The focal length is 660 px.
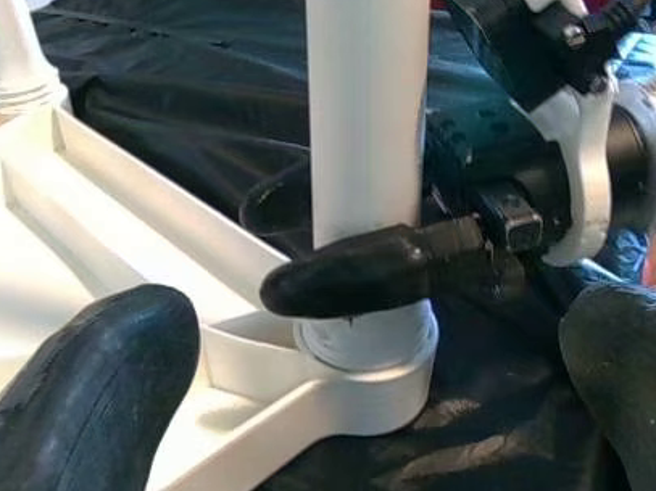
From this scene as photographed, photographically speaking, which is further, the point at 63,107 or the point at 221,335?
the point at 63,107

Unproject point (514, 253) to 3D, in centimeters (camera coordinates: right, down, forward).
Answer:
(6.3, 0.3, 21.8)

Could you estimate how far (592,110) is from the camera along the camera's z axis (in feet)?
0.667

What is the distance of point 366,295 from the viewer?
20.6cm

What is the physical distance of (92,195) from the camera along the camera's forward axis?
36.0cm

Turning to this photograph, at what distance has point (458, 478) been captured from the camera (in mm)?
220

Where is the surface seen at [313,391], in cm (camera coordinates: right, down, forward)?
(-0.5, 5.1, 22.6)

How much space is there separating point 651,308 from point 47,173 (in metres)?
0.352

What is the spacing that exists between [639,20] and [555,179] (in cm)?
5.5

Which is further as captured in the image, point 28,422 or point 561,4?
point 561,4

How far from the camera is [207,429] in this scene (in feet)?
0.783

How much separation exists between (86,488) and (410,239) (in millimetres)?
152

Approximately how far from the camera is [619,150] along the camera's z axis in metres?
0.226

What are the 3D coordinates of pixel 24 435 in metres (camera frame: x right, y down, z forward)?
(-0.029, 0.018, 0.062)

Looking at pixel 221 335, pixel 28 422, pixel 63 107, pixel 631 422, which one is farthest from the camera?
pixel 63 107

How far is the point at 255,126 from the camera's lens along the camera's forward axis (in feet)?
1.437

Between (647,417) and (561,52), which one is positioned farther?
(561,52)

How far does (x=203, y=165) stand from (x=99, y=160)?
0.195ft

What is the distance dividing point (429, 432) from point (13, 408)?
0.630ft

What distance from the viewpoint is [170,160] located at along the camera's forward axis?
0.392 m

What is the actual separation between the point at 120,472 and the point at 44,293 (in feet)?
0.843

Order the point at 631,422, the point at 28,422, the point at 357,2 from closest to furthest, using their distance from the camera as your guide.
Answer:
the point at 28,422 < the point at 631,422 < the point at 357,2

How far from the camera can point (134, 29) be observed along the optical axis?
1.963ft
